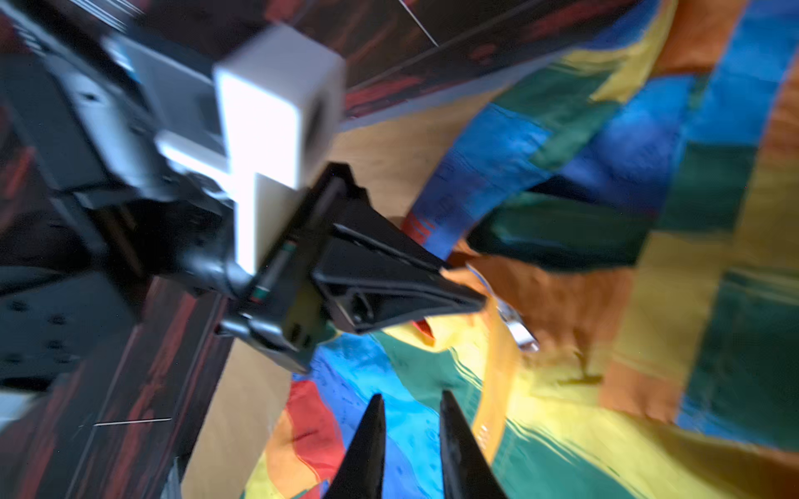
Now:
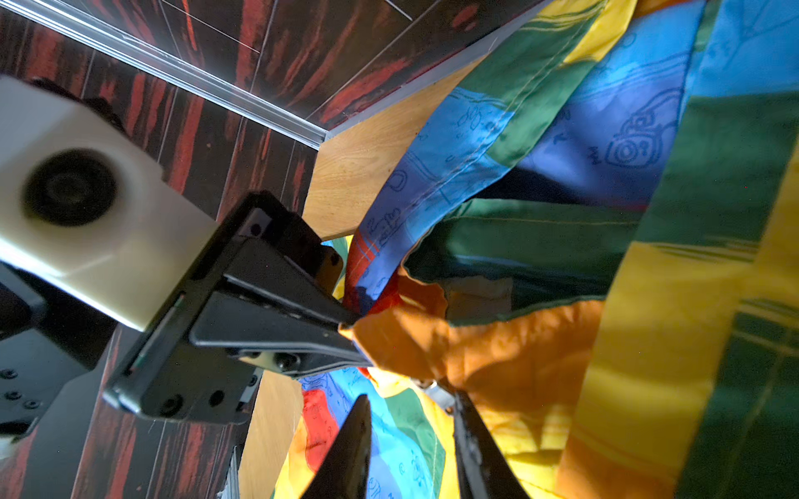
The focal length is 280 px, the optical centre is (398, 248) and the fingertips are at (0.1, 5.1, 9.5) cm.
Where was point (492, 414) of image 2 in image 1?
[552, 350]
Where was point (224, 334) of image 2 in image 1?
[346, 272]
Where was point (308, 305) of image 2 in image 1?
[411, 254]
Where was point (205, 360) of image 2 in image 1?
[310, 300]
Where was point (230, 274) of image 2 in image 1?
[340, 223]
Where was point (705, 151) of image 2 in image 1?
[696, 177]
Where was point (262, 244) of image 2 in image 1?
[362, 203]
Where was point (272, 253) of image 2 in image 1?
[372, 211]
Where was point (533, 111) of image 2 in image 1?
[569, 132]
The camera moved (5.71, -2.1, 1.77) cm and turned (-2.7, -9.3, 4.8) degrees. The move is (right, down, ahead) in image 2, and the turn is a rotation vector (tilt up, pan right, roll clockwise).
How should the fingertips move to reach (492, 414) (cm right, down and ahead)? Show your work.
In image 1: (552, 350)
Lens distortion: small
With the camera's turn undone = (552, 350) rotated by (2.7, 9.3, -4.8) degrees = (623, 330)
Shift in x = 623 - 492 = 131 px
Pixels from centre = 623 - 398 = 225 px
Depth = (focal length * move right - pixels from centre * move ahead) / shift = (280 * 5.71 - 225 * 1.77) / 131 = (1598.8 - 398.25) / 131 = 1200.55 / 131 = 9.2 cm
Right of the camera: about 3.0 cm
Down from the camera: about 5.1 cm
From the fingertips = (right, down, depth) - fingertips = (3.0, 5.1, 9.2) - (0.1, 5.1, 9.5) = (2.9, 0.0, -0.3) cm
Would closing now pinch that exact spot? maybe
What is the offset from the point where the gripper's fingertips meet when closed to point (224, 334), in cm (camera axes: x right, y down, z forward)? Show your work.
In image 1: (346, 272)
Lens distortion: small
With the camera's turn undone = (346, 272) rotated by (2.7, 9.3, -4.8) degrees = (394, 261)
Shift in x = 394 - 224 = 170 px
Pixels from centre = 394 - 398 = -4 px
Depth = (focal length * move right - pixels from centre * move ahead) / shift = (280 * 5.71 - (-4) * 1.77) / 170 = (1598.8 - (-7.08)) / 170 = 1605.88 / 170 = 9.4 cm
Right of the camera: about -5.9 cm
Down from the camera: about 2.7 cm
From the fingertips = (right, down, depth) - fingertips = (-5.9, 2.7, 9.4) - (0.1, 5.1, 9.5) = (-6.0, -2.4, -0.1) cm
Would closing now pinch that exact spot? no
